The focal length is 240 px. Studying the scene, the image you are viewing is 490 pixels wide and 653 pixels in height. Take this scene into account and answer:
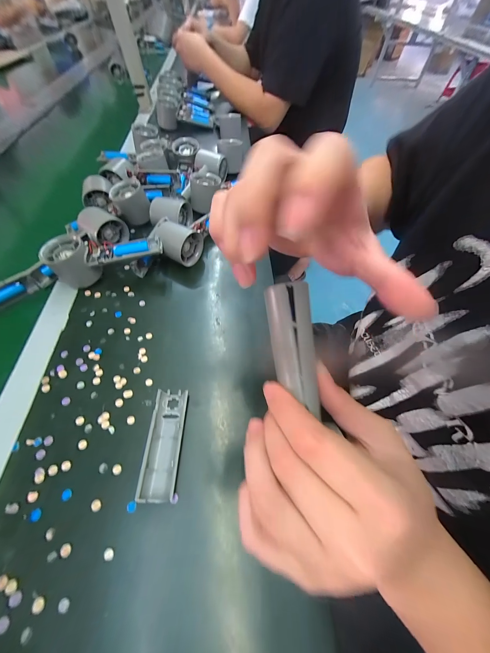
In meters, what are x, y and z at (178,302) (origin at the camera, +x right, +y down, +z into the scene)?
(-0.105, -0.038, 0.370)

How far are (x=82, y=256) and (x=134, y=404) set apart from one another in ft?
0.728

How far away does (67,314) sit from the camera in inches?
13.31

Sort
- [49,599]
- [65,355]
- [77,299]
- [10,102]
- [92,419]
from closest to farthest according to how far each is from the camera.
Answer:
[49,599] → [92,419] → [65,355] → [77,299] → [10,102]

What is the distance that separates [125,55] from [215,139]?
0.342 m

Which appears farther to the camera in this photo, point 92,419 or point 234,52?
point 234,52

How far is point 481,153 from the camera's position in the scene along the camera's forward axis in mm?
197

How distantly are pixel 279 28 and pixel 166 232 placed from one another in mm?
765

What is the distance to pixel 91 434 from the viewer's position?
256mm

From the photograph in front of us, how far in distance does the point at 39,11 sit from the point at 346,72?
2075 mm

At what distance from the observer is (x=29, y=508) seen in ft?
0.720

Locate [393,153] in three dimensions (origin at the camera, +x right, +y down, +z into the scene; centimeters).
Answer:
(18.3, -21.3, 29.0)

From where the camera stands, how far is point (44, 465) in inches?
9.35

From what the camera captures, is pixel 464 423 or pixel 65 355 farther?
pixel 65 355

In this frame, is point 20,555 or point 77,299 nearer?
point 20,555

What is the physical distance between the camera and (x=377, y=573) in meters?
0.102

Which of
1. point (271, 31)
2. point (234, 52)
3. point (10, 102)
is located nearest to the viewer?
point (271, 31)

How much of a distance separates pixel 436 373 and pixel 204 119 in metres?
0.885

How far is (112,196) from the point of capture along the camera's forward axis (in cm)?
41.2

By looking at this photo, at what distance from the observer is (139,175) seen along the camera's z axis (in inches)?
18.61

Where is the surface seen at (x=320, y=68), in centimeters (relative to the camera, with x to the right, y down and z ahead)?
(26.9, -91.6, 83.8)

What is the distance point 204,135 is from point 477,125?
73.2 cm

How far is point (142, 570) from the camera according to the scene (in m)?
0.207
